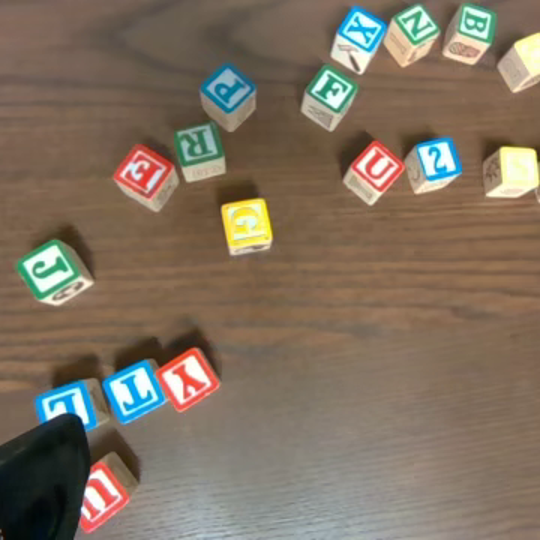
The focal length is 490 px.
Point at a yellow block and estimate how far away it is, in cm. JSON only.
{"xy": [512, 170], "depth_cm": 36.8}
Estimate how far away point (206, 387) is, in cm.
30.9
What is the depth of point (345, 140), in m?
0.38
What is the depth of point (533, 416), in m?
0.37
